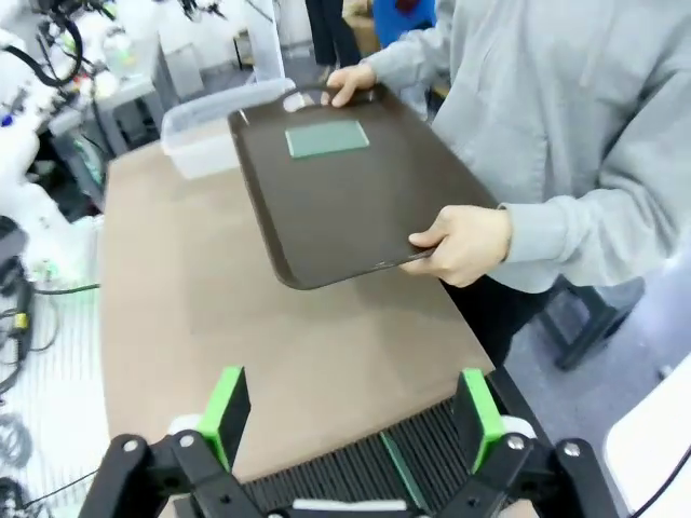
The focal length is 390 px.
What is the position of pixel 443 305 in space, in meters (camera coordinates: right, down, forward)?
(0.157, 0.059, 0.605)

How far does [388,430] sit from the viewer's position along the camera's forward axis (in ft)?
1.578

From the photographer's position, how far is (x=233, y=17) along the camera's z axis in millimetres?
2482

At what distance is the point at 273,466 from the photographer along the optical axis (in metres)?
0.472

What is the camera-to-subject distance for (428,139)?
557mm

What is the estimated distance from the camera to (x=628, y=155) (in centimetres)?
34.7

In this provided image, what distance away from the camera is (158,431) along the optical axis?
1.644 ft

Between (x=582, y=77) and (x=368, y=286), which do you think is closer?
(x=582, y=77)

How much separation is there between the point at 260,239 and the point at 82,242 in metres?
0.598

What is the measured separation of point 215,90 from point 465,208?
2.984 metres

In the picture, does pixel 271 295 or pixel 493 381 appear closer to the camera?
pixel 493 381

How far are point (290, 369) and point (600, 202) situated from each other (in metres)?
0.475

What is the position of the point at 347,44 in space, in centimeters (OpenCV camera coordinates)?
(1.3, -157.6, 240.7)

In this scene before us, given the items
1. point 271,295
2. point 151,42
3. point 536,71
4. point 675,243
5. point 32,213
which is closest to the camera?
point 675,243

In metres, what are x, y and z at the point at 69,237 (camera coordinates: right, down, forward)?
(-0.736, -0.083, 0.849)

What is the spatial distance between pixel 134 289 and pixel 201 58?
2.747 meters

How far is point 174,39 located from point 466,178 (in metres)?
2.866

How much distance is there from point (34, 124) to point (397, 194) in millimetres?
1932

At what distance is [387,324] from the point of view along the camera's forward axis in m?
0.592

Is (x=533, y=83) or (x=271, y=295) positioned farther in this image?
(x=271, y=295)

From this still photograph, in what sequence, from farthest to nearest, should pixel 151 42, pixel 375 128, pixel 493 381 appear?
pixel 151 42 → pixel 375 128 → pixel 493 381

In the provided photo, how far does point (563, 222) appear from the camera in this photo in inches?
14.66

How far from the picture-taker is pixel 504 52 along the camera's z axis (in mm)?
416
